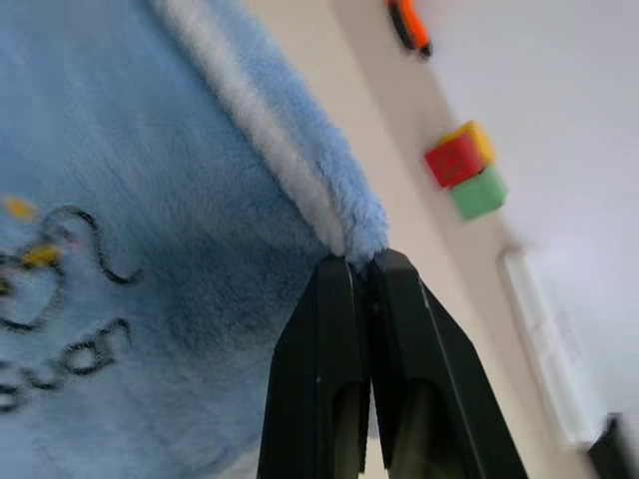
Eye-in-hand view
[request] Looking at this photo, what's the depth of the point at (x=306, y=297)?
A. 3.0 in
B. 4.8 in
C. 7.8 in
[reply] A
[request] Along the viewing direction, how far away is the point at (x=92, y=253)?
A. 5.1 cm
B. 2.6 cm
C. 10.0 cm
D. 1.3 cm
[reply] C
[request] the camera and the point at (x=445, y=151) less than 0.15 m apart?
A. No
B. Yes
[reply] A
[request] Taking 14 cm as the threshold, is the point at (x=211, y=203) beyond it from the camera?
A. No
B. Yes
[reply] A
